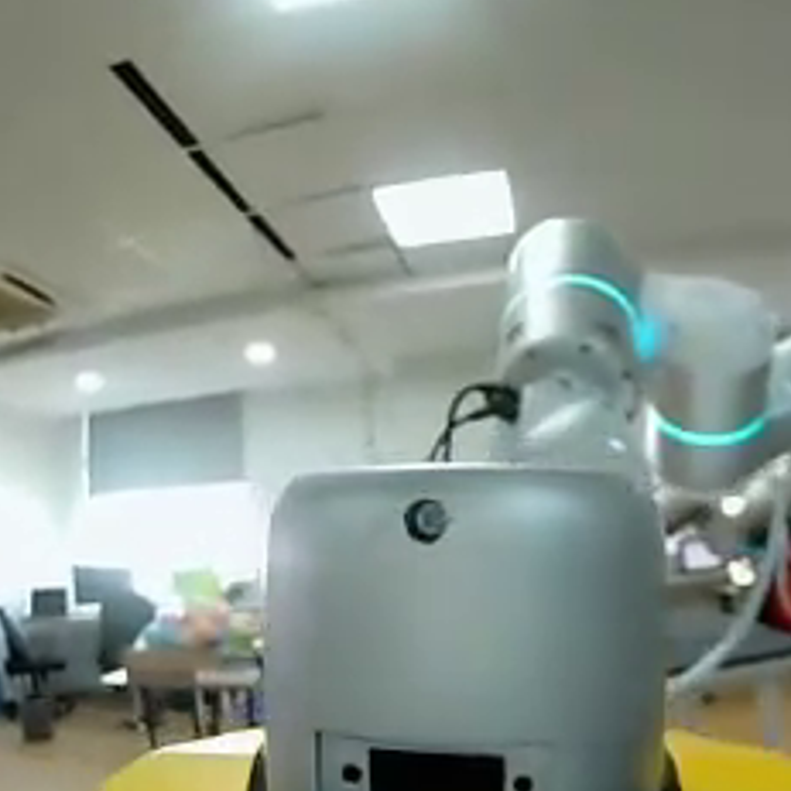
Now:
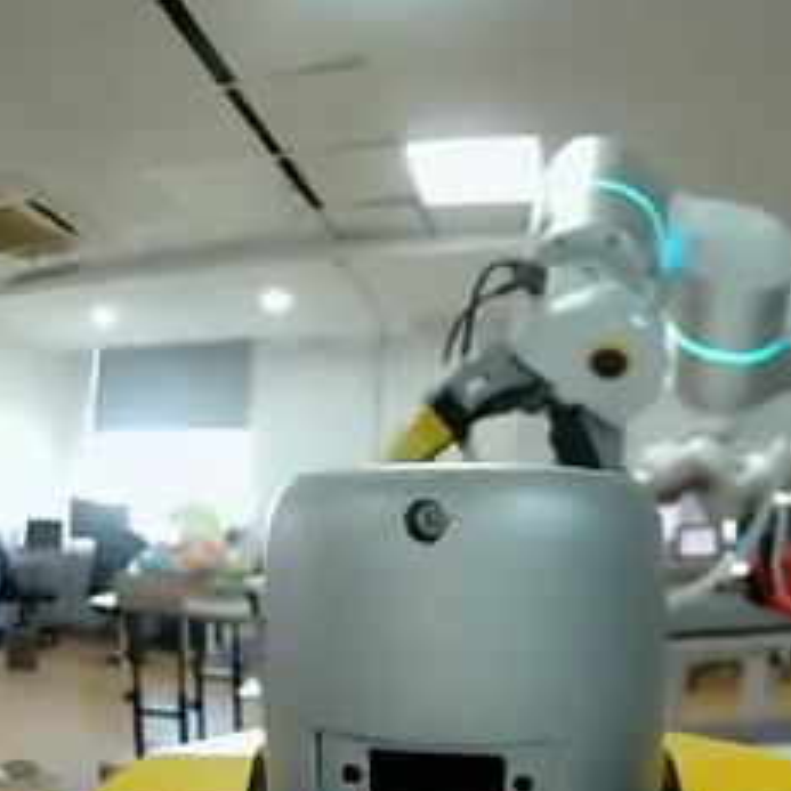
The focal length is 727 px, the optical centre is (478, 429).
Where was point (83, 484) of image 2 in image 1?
[84, 551]
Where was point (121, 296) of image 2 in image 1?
[105, 360]
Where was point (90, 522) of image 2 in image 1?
[94, 587]
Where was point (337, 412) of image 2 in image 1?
[331, 454]
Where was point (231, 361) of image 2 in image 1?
[220, 415]
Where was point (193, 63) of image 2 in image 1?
[154, 128]
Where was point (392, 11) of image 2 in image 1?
[348, 60]
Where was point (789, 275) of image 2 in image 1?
[768, 350]
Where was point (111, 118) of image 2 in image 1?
[77, 188]
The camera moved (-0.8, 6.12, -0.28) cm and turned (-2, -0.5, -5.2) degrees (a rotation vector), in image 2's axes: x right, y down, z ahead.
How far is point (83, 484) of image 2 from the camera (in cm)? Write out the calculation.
In image 1: (84, 551)
Lens distortion: too large to triangulate
Depth ≈ 506.5 cm
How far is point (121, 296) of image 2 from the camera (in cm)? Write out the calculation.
In image 1: (105, 360)
Lens distortion: too large to triangulate
Depth ≈ 446.3 cm
